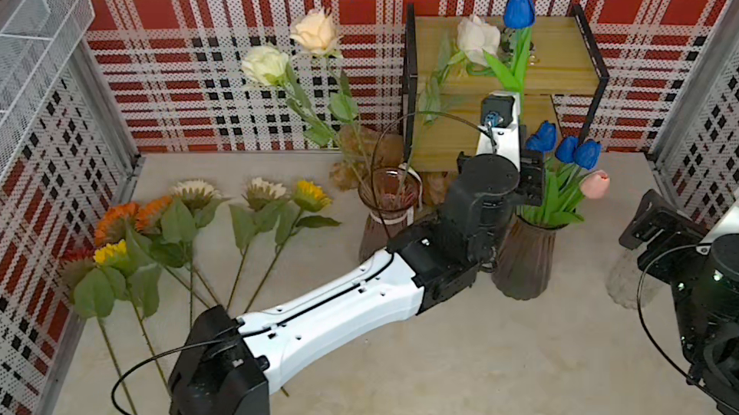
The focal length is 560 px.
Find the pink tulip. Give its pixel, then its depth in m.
(595, 186), 0.769 m
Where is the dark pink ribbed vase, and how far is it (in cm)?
(526, 277), 96.1 cm
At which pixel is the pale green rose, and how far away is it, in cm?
(265, 64), 80.1 cm
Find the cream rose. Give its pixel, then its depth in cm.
(318, 31), 78.0 cm
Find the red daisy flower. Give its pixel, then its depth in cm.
(73, 263), 100.8 cm
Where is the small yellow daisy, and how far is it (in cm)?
(107, 251), 100.9 cm
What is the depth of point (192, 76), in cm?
113.8
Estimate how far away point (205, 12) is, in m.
1.014
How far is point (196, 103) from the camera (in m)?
1.191
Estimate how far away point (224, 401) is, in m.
0.468
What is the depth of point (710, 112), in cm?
111.7
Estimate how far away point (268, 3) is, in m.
1.008
